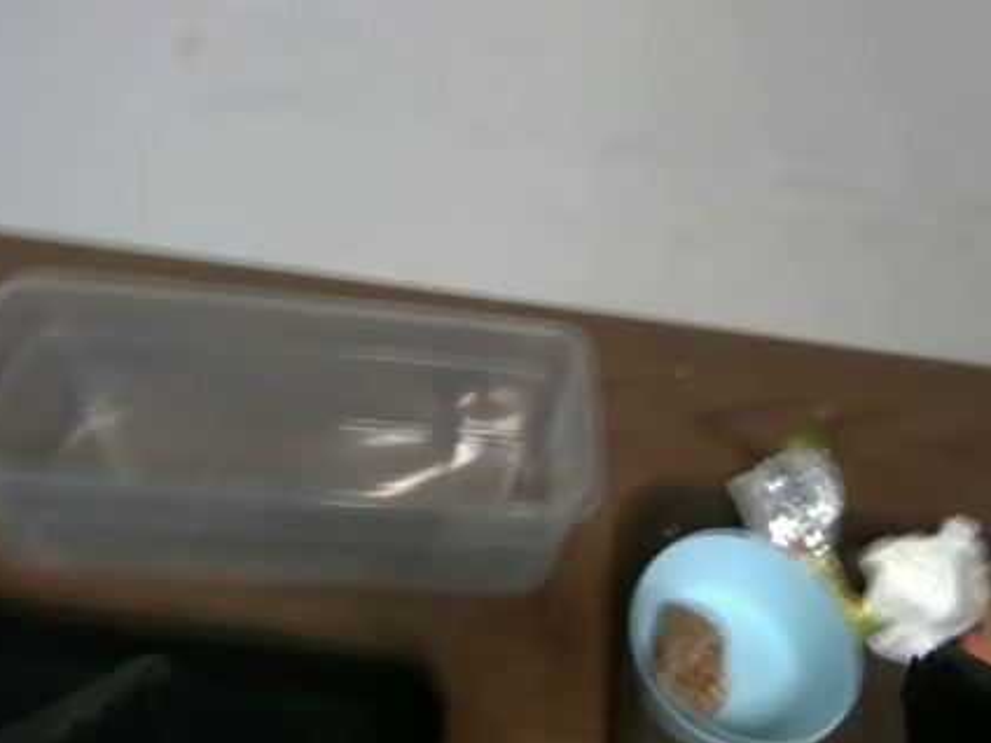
**The small light blue dish near <718, 573> is to the right of the end effector, true?**
Yep

**how far forward along the tool axis is the small light blue dish near <718, 573> relative to the finger tips
[cm] Leave out the unit.**
28.1

